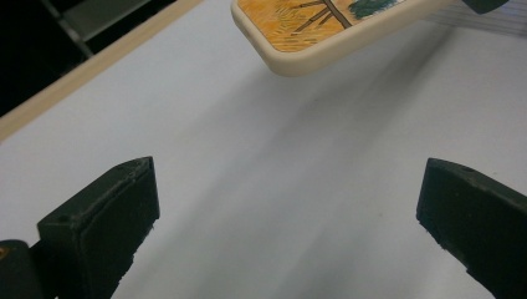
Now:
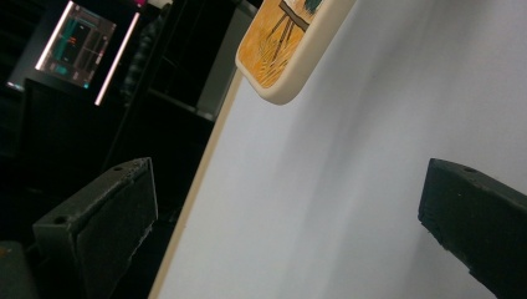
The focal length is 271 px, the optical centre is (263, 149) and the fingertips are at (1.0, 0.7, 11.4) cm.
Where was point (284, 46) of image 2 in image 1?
[314, 26]
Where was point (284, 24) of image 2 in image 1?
[318, 8]
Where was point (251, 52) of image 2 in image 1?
[262, 9]
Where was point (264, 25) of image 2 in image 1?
out of view
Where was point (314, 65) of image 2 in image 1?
[335, 61]
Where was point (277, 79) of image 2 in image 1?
[299, 50]
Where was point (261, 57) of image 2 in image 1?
[279, 21]
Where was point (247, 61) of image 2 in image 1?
[254, 14]
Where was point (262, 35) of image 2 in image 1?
[284, 2]
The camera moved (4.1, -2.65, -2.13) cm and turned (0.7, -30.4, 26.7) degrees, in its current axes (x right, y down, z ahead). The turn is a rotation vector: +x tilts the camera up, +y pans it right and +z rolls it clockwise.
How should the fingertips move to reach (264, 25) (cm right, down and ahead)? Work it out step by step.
Same point in image 1: out of view, so can't triangulate
Depth: about 15.6 cm
Right of the camera = (x - centre x) * depth / focal length = (264 - 263) * 15.6 / 271 = 0.1 cm
Down from the camera = (y - centre y) * depth / focal length = (25 - 149) * 15.6 / 271 = -7.1 cm
From the fingertips = (right, down, depth) - fingertips = (0.1, -7.1, 15.6) - (1.0, 0.7, 11.4) = (-0.9, -7.8, 4.2) cm
Between the fingers? no
